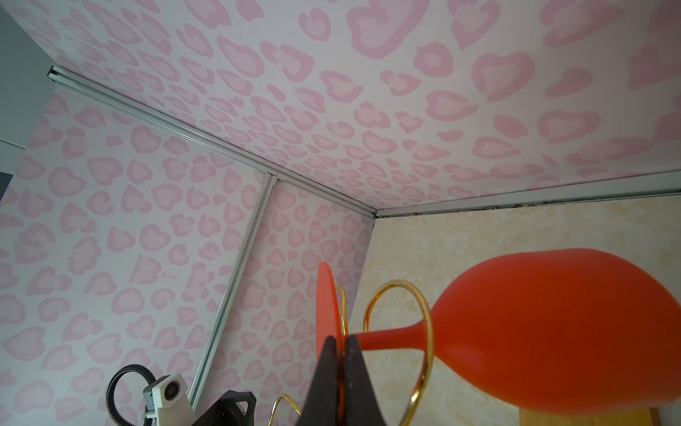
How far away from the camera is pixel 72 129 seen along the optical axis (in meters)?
0.609

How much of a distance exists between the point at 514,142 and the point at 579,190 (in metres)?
0.129

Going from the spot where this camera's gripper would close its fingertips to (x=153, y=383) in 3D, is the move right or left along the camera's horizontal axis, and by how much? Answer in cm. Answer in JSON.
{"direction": "left", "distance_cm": 26.3}

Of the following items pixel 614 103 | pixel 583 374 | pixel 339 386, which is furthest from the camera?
pixel 614 103

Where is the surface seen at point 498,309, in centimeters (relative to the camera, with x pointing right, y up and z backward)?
(7.7, -4.3, -11.4)

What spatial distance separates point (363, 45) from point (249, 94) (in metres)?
0.267

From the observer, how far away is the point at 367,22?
0.831 feet

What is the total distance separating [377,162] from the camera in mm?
539

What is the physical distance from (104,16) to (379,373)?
85.4 cm

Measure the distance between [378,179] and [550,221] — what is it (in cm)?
35.1

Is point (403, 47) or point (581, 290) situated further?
point (403, 47)

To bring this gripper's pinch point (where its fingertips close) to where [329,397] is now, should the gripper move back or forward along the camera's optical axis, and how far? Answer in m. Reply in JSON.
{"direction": "back", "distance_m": 0.031}

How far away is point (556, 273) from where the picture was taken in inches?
4.55

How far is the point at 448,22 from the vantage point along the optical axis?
226 millimetres

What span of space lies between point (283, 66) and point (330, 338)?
0.374 m

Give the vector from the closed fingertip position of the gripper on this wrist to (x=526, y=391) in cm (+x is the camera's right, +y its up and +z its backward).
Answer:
(8.7, -2.5, -1.4)

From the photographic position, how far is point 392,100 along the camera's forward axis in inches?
13.61

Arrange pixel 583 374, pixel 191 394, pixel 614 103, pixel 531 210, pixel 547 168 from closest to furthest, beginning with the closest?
pixel 583 374
pixel 614 103
pixel 547 168
pixel 531 210
pixel 191 394

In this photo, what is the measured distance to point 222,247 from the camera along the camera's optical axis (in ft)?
2.412

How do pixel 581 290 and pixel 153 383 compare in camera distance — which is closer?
pixel 581 290

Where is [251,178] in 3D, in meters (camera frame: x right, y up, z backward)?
(-0.280, 0.107, -0.770)

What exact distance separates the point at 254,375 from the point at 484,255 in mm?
746

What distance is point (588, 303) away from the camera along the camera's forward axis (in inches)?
4.10

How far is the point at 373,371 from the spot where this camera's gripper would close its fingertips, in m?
0.632

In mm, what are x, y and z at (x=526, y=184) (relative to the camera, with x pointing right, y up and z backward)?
(334, 50, -423)

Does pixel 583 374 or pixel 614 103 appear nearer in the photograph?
pixel 583 374

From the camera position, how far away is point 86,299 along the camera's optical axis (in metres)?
0.611
